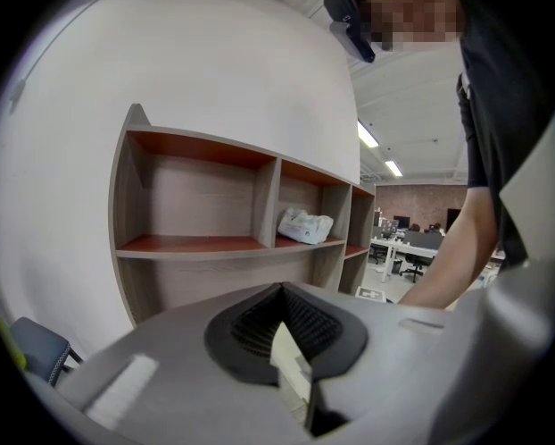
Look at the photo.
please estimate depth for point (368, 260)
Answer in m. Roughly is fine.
3.21 metres.
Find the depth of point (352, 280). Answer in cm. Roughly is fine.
67 centimetres.
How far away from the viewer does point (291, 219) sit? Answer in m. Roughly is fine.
0.43 metres.
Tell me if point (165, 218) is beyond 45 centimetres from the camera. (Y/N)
N.
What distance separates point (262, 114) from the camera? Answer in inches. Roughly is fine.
14 inches.
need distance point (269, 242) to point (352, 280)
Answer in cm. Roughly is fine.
64 centimetres.
